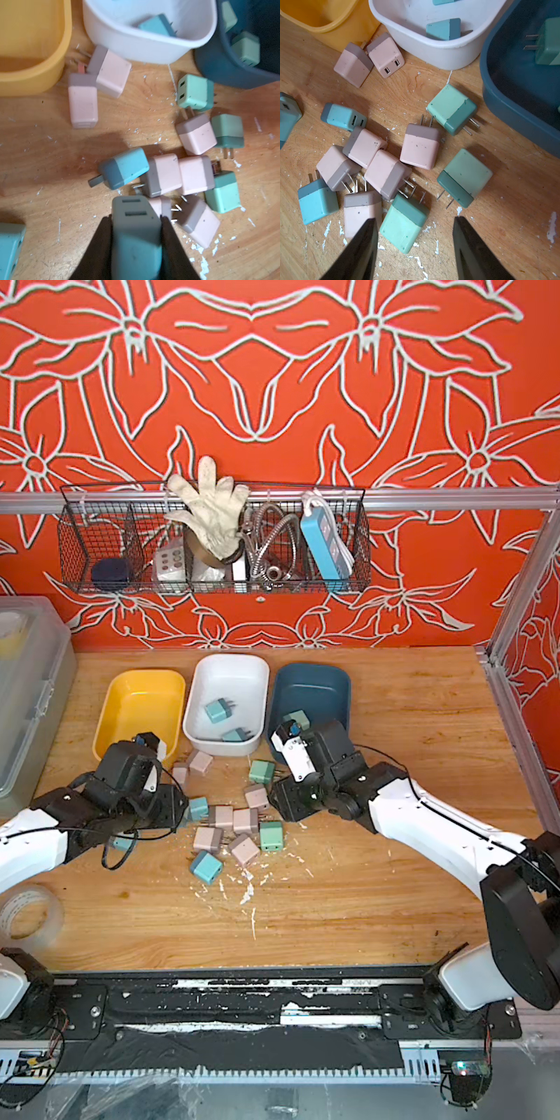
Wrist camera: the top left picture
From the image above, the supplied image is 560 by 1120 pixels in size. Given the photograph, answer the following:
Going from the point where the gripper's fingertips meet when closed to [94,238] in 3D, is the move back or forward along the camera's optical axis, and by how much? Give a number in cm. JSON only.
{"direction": "back", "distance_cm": 2.1}

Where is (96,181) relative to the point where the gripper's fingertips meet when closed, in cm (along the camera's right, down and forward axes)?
(-3.9, -1.0, 5.9)

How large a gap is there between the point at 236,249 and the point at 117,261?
9.94 inches

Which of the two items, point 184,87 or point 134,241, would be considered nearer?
point 134,241

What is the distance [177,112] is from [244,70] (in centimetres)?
9.5

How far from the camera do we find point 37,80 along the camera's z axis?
0.123 metres

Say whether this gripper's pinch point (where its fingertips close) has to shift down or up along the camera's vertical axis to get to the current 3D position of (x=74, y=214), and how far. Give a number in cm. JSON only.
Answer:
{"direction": "down", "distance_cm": 2.8}

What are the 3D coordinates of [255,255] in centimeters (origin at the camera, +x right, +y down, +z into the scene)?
(18.0, 16.9, 25.8)

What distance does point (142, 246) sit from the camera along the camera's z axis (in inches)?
2.88

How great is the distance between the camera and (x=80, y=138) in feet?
0.588

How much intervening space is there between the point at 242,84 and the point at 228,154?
0.348 feet

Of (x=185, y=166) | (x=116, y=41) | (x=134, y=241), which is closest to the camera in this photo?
(x=134, y=241)

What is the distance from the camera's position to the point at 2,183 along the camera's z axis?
0.485ft

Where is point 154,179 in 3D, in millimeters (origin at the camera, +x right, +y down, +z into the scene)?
(16, 42, 180)

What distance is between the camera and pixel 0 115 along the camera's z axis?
153 millimetres

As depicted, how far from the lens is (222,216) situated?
0.243 m

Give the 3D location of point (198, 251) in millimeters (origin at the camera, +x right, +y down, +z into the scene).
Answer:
(79, 142, 221)

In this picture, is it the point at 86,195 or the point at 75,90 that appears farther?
the point at 86,195

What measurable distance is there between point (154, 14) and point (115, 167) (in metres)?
0.225

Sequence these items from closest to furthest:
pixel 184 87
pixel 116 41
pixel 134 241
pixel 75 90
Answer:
1. pixel 134 241
2. pixel 75 90
3. pixel 116 41
4. pixel 184 87

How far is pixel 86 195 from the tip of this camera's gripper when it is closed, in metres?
0.097

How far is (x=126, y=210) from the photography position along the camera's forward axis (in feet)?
0.284

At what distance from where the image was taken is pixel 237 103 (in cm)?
28.3

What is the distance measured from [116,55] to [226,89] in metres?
0.203

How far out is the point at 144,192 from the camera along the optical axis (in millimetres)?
191

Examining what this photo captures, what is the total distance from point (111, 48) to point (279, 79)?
0.237 m

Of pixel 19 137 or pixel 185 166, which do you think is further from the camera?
pixel 185 166
